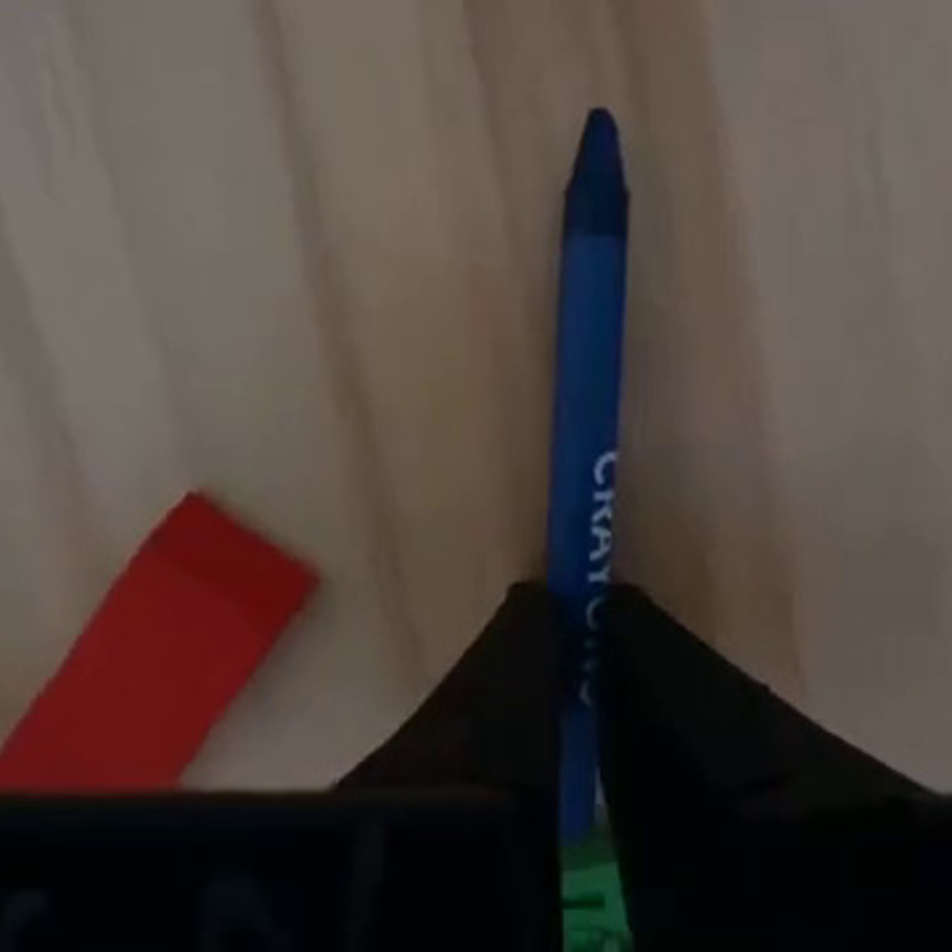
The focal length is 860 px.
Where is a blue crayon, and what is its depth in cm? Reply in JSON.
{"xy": [596, 197], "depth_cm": 8.9}
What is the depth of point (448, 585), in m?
0.107
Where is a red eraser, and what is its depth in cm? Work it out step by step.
Location: (207, 593)
Endpoints: (82, 634), (209, 724)
Span in pixels = sqrt((209 - 82)**2 + (724 - 634)**2) = 156 px
Real span ~ 1.8 cm
Depth = focal length * real span / span in pixels = 860 * 1.8 / 156 = 9.9 cm
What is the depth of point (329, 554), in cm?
10.6
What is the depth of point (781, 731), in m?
0.067
